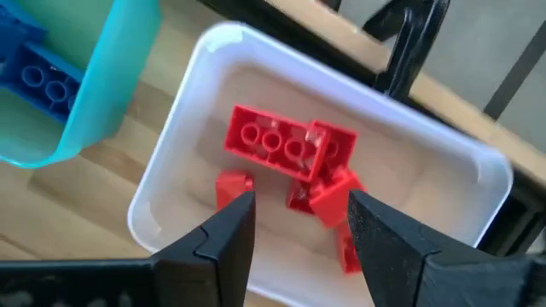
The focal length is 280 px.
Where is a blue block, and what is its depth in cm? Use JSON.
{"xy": [38, 76], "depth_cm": 17.9}
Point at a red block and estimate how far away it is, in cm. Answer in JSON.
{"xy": [283, 144], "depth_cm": 17.7}
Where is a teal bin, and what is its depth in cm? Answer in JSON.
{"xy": [101, 48], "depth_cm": 13.5}
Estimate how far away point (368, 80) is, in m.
0.199
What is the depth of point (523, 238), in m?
0.217
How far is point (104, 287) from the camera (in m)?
0.036
